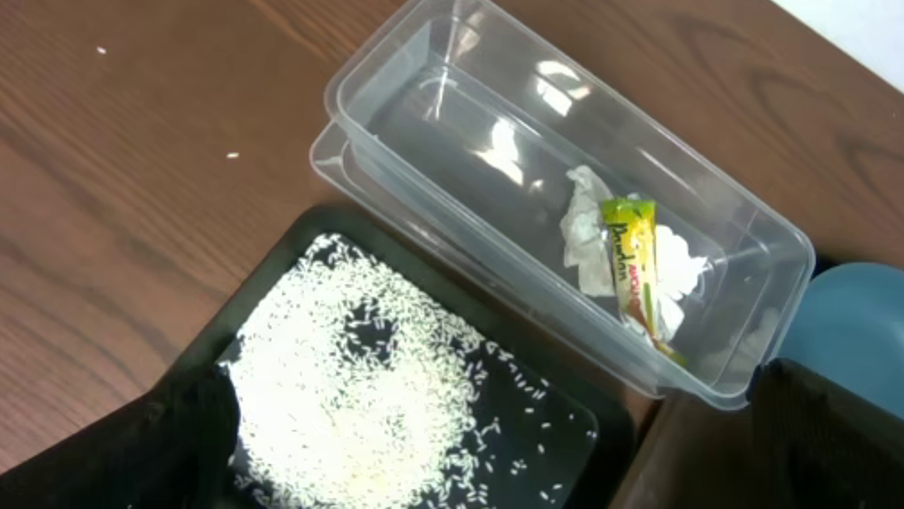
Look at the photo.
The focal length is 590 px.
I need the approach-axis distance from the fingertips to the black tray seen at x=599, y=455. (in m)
approximately 0.215 meters
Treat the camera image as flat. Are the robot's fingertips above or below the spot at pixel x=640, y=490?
above
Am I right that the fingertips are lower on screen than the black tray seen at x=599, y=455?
no
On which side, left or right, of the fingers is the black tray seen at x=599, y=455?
right
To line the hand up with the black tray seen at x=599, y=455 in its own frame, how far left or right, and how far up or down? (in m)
0.078 meters to the right and 0.280 meters down
